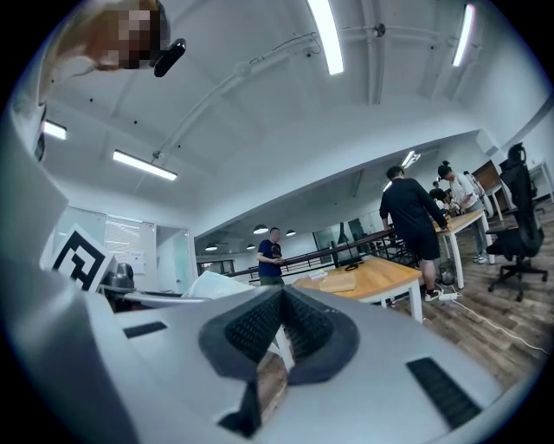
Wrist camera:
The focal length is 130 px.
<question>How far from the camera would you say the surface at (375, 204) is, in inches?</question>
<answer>The z-distance from the camera to the surface at (375, 204) is 218.9 in.</answer>
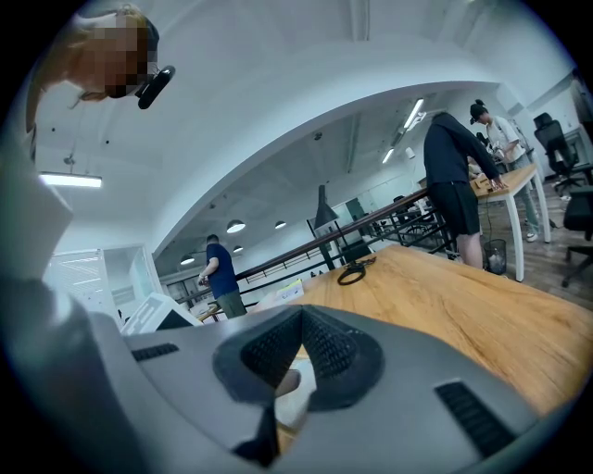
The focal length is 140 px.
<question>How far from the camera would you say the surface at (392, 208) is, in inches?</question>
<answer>The z-distance from the camera to the surface at (392, 208) is 44.0 in.</answer>
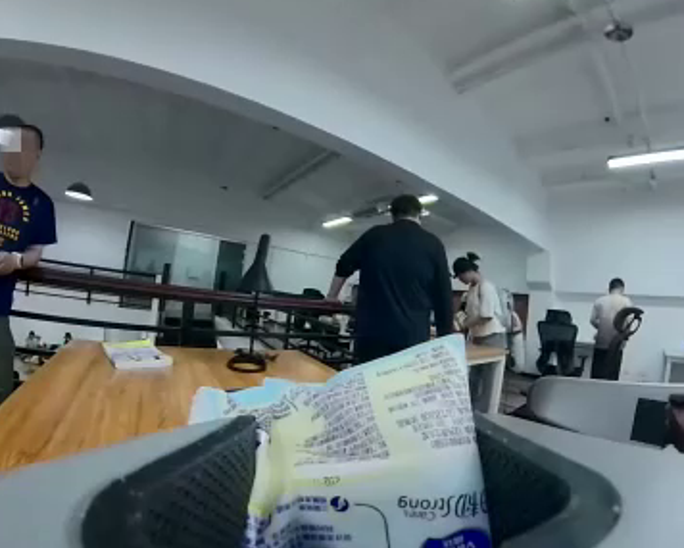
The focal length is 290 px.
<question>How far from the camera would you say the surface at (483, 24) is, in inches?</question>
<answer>The z-distance from the camera to the surface at (483, 24) is 80.1 in.</answer>
